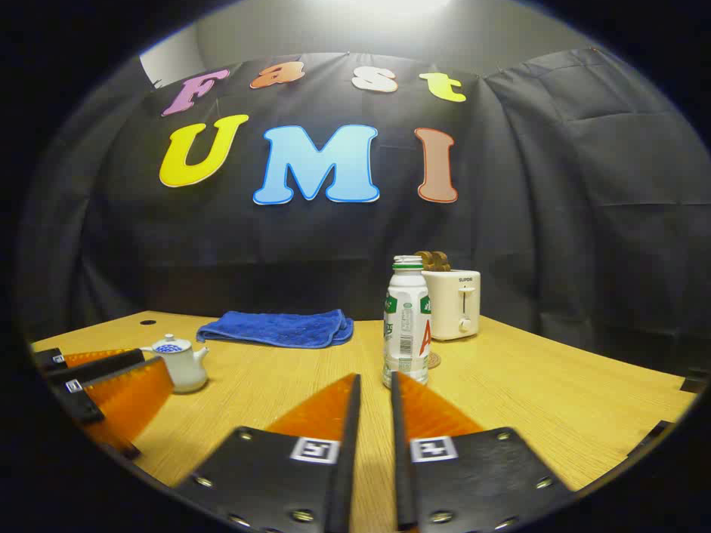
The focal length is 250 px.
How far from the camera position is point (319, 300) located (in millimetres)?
666

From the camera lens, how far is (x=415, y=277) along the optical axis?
28.5cm

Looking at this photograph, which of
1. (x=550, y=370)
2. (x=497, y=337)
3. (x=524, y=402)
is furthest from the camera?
(x=497, y=337)

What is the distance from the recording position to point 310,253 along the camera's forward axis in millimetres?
652

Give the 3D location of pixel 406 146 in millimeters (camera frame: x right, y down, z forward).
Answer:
(158, -443, 686)

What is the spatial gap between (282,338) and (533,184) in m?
0.967

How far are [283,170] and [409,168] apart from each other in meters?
0.382

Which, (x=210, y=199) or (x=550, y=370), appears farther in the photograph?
(x=210, y=199)

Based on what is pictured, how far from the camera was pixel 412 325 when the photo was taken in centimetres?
27.5

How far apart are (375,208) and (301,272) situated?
289mm

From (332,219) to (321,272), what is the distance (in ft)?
0.549

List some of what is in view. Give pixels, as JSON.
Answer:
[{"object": "round coaster", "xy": [432, 361]}, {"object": "water bottle", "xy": [407, 324]}]

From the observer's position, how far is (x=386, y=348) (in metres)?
0.294

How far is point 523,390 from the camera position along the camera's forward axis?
232 mm

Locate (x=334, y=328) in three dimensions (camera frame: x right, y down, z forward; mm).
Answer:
(-49, 157, 529)

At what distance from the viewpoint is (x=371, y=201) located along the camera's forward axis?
66.5 centimetres

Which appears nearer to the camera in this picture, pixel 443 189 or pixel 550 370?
pixel 550 370

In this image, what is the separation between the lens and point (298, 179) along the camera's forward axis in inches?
24.96
